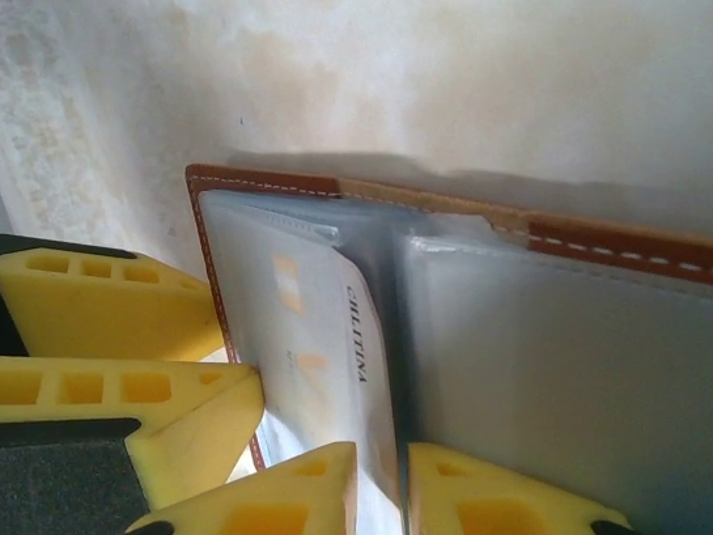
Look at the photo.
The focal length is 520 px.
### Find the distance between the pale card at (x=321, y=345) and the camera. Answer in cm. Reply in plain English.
9.7 centimetres, roughly.

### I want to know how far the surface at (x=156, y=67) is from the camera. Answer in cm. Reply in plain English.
I'd estimate 14.7 centimetres.

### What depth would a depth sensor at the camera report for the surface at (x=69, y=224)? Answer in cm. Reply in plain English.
30.6 centimetres, roughly.

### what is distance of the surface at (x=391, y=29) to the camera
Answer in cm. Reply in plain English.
Around 7.8 centimetres.

